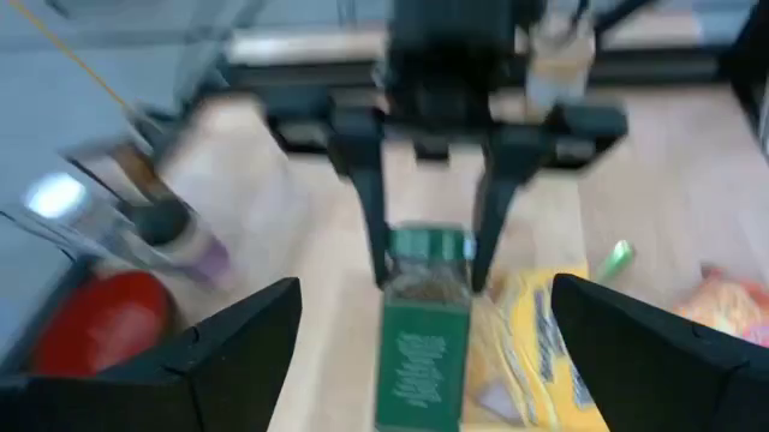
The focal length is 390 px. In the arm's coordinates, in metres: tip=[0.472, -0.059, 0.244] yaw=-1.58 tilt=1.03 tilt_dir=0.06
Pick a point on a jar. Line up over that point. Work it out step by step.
Jar: at (419, 348)
Spot straight below the gripper: (433, 379)
Gap right in the image ≈ -0.005 m
Gap up in the image ≈ 0.012 m
Image right, in the arm's axes = (cos(yaw), sin(yaw)) = (cos(-1.58), sin(-1.58)) = (-0.009, -1.000)
Image up, in the arm's axes = (-sin(yaw), cos(yaw)) = (1.000, -0.009)
Move = gap right * image right + gap up * image up = -0.005 * (-0.009, -1.000) + 0.012 * (1.000, -0.009) = (0.012, 0.005) m
Goal = tip + move = (0.472, -0.059) + (0.012, 0.005) = (0.484, -0.054) m
Distance to move = sqrt(0.012^2 + 0.005^2) = 0.013 m
Lined up before the move (within 0.02 m)? 0.013 < 0.02, so yes
